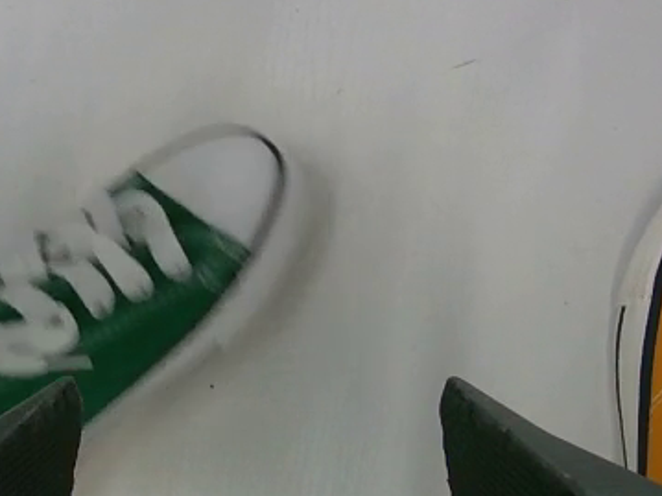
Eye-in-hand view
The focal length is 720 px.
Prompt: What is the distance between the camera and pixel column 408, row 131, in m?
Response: roughly 0.36 m

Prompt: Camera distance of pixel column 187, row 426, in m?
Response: roughly 0.32 m

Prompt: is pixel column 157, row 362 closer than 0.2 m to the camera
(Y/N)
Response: N

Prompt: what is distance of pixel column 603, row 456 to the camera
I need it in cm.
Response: roughly 31 cm

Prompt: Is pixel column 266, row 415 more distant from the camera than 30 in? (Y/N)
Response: N

